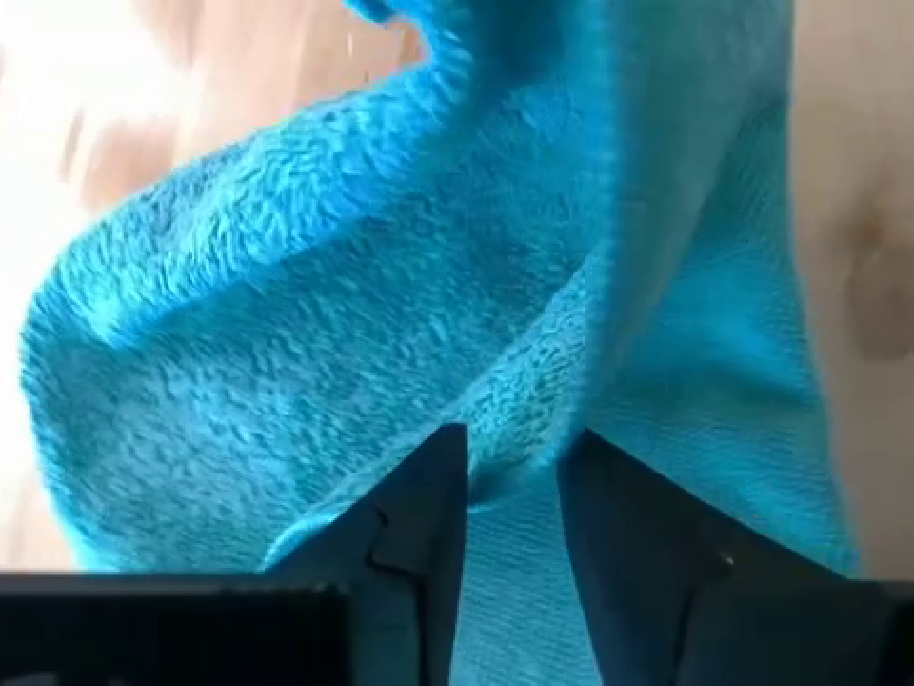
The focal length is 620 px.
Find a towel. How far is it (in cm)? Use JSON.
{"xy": [524, 443], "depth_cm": 10.6}
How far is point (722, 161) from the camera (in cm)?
12.0
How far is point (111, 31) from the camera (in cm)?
22.1
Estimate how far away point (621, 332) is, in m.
0.11
